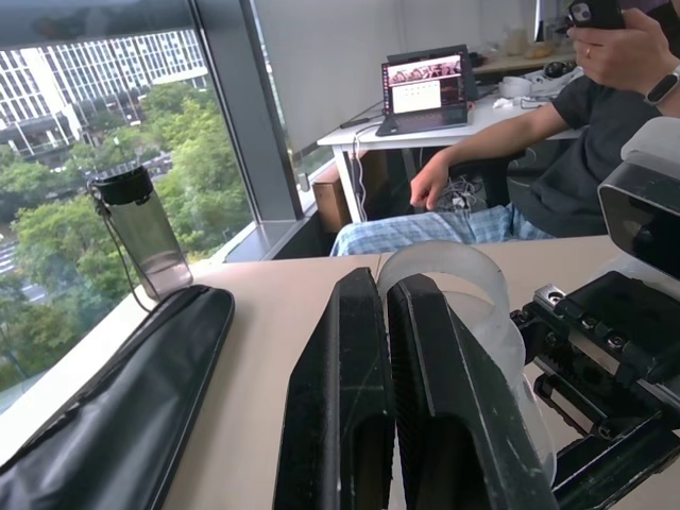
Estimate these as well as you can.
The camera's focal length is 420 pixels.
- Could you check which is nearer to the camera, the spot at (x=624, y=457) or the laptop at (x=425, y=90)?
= spot at (x=624, y=457)
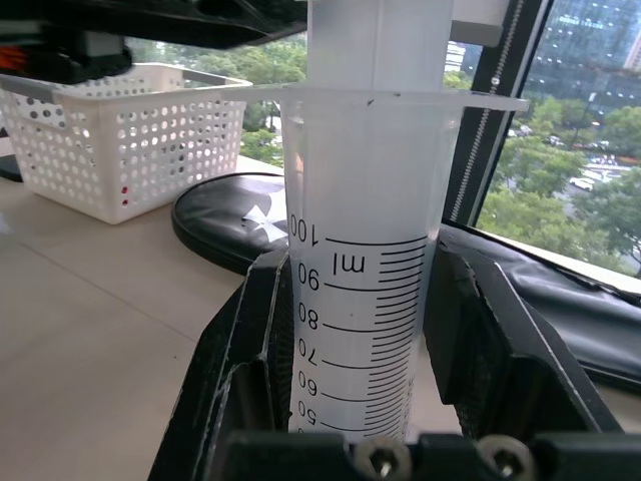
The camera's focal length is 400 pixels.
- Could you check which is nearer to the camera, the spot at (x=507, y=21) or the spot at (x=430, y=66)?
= spot at (x=430, y=66)
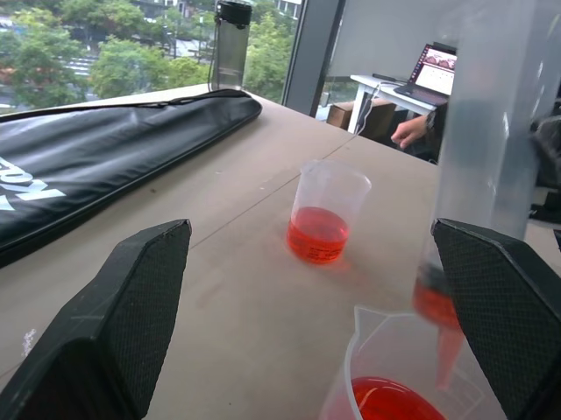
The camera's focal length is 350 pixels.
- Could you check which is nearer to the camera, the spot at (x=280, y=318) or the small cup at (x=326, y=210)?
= spot at (x=280, y=318)
